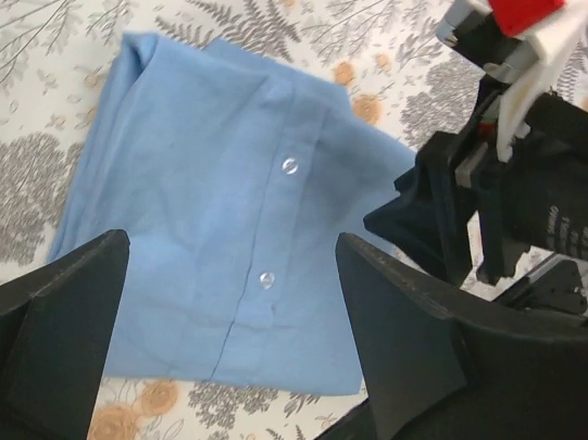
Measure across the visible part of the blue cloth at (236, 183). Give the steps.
Real size ≈ 23.3 cm
Edges: (190, 379), (266, 60)
Size in pixels = sqrt((266 - 190)^2 + (379 - 60)^2) = 328 px
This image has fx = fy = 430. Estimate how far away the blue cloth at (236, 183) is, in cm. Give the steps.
Depth = focal length * real size / size in pixels = 430 * 23.3 / 328 = 30.5 cm
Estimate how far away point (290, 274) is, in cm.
31.1
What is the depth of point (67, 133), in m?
0.292
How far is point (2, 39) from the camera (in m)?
0.276
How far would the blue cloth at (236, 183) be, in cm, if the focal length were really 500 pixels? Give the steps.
Depth = focal length * real size / size in pixels = 500 * 23.3 / 328 = 35.5 cm
